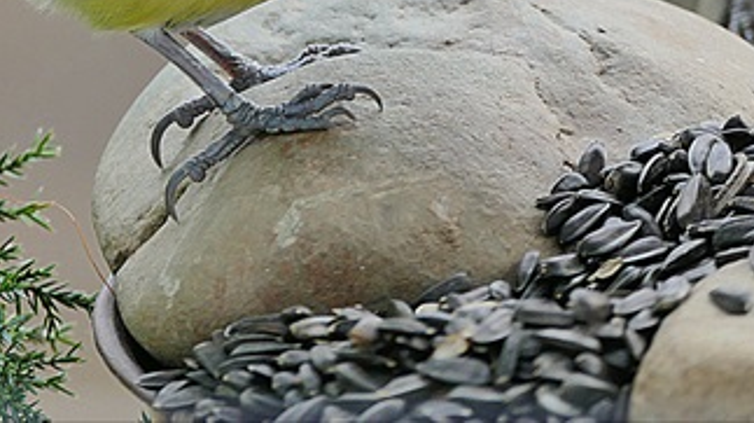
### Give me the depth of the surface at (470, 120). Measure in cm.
39.9

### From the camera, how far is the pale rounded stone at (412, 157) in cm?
39.3

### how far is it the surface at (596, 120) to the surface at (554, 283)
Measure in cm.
4.1

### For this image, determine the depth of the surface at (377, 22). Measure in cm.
43.7

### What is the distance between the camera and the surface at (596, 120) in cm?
41.1

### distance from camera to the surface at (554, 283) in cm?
37.6

